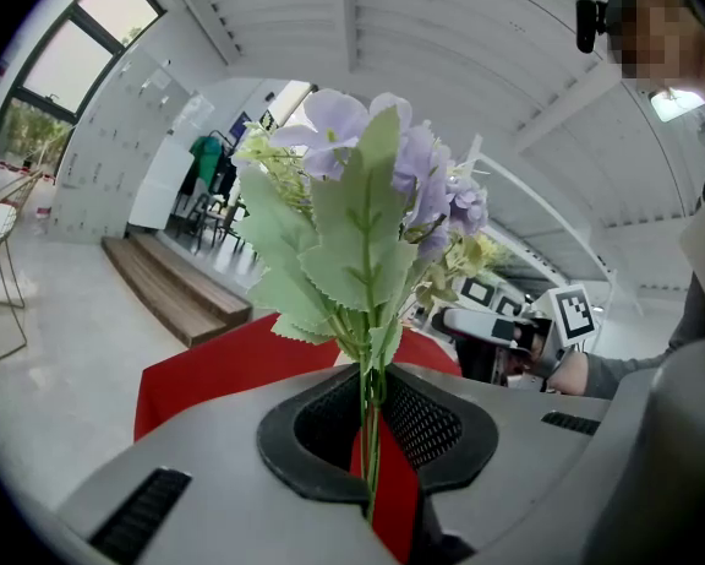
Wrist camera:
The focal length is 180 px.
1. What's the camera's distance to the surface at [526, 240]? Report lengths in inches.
Approximately 52.8 inches.
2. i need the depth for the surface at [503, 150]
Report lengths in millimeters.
Approximately 1286 millimeters.
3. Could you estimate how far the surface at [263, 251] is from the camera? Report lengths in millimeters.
Approximately 108 millimeters.
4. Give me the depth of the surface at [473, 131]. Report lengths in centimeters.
Approximately 132.5 centimeters.
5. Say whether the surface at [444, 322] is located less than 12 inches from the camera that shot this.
Yes.
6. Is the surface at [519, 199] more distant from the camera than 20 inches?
Yes.
